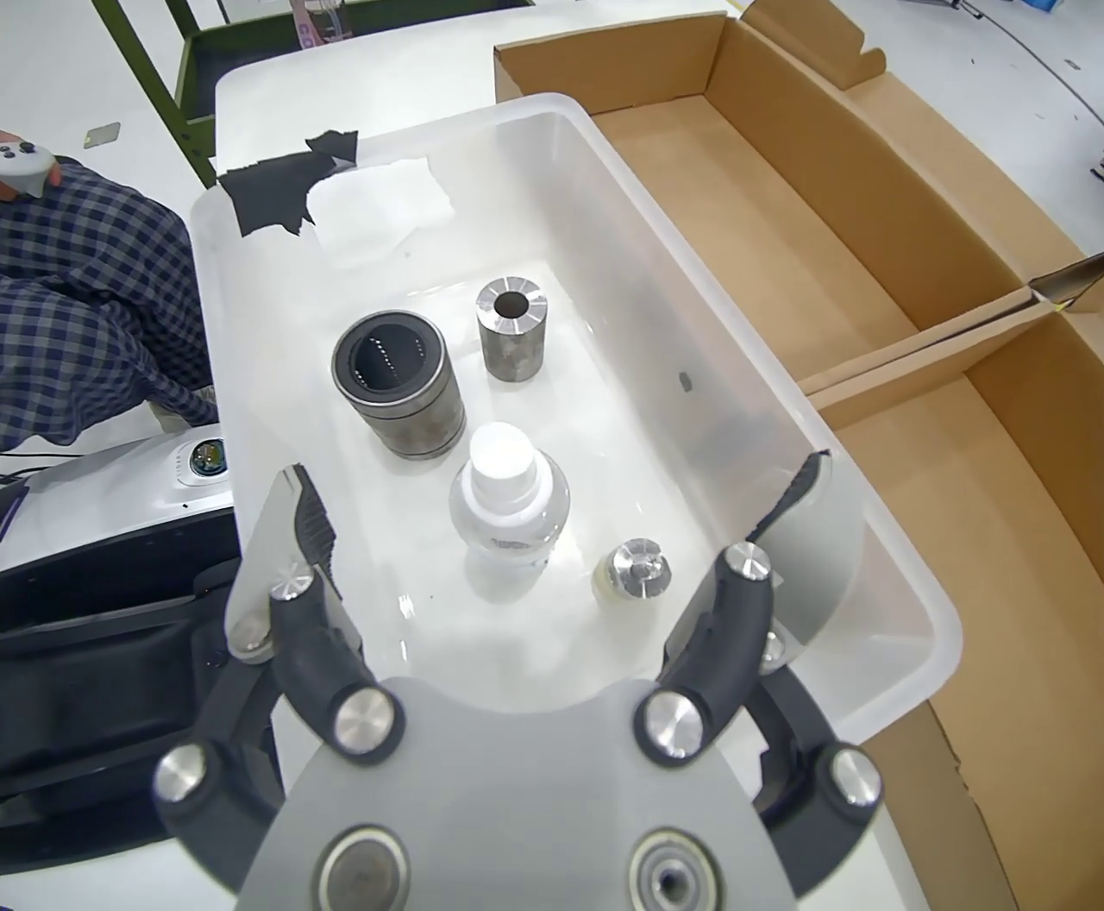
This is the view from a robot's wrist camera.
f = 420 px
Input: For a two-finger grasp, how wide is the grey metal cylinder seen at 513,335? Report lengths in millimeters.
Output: approx. 35mm
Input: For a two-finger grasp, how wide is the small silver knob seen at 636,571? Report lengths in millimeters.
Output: approx. 25mm
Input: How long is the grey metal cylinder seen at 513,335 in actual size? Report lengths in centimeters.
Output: approx. 6.0cm
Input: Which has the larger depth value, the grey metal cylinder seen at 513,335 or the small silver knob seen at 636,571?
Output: the grey metal cylinder
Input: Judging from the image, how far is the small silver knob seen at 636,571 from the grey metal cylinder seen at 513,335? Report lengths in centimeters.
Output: approx. 12.7cm
